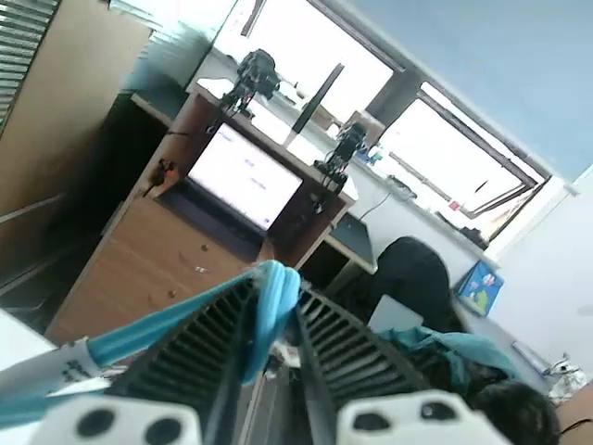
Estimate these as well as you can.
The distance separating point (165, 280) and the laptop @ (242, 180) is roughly 0.44 m.
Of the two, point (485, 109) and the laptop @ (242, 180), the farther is point (485, 109).
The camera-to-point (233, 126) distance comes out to 1.44 m.
